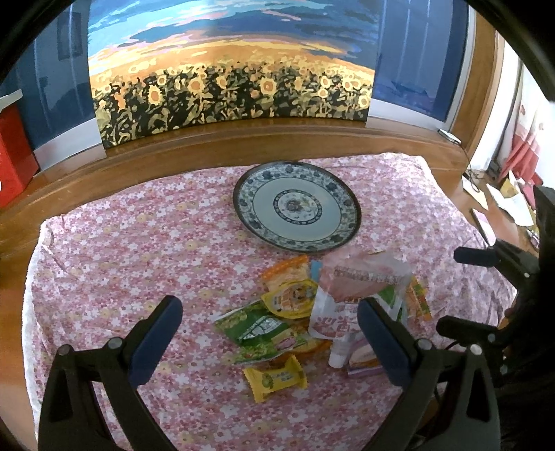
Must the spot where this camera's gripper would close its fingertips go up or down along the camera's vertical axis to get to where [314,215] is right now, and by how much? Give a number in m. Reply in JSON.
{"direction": "up", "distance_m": 0.063}

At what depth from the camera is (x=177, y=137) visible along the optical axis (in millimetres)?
264

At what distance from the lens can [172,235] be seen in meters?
0.242

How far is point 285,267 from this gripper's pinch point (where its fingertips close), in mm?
89

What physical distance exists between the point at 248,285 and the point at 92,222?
0.261m

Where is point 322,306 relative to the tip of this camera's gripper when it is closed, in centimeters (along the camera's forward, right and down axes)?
(1.4, 4.0, 1.6)

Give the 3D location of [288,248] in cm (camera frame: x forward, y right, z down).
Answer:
(22.8, 2.2, 1.3)

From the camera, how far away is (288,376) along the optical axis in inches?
5.58

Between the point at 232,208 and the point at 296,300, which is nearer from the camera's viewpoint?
the point at 296,300

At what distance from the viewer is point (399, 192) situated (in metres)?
0.343

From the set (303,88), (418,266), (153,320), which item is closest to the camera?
(153,320)

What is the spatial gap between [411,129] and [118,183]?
67.1 cm

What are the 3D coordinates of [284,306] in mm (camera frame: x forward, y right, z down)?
(165, 13, 56)

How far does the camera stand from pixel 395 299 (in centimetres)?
13.1

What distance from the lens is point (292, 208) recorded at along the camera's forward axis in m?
0.287

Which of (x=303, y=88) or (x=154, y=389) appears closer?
(x=154, y=389)

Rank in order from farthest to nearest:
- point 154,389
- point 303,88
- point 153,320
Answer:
1. point 303,88
2. point 154,389
3. point 153,320

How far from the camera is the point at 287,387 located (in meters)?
0.138

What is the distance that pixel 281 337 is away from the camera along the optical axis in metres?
0.148

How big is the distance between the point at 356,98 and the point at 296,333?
41.0 centimetres

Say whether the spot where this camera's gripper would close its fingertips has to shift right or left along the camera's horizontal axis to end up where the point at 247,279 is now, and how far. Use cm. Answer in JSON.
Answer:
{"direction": "left", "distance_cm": 2.1}

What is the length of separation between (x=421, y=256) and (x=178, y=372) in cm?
32.8

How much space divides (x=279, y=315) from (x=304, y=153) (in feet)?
0.896

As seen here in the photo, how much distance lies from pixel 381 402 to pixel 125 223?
0.363 m

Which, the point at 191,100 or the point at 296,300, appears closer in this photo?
the point at 296,300

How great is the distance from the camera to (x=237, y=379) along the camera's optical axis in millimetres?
149

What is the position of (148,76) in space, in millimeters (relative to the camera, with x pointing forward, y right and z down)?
(202, -170, -228)
